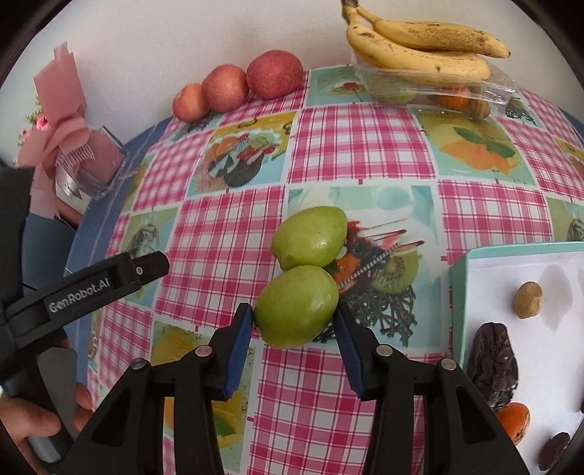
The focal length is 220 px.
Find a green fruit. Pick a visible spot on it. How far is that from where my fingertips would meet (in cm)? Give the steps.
Where the fingertips would meet: pixel (293, 312), depth ≈ 12.9 cm
Green fruit: pixel (295, 307), depth ≈ 10.2 cm
Ahead = object depth − fingertip depth = 10.2 − 12.9 = -2.7 cm
Right of the fingertips ≈ 0.1 cm
Down from the fingertips ≈ -1.0 cm
Straight-line distance = √(ahead² + right² + down²) = √((-2.7)² + 0.1² + (-1.0)²) = 2.9 cm
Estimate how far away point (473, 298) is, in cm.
10.6
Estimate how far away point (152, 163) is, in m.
0.29
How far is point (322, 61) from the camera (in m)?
0.25
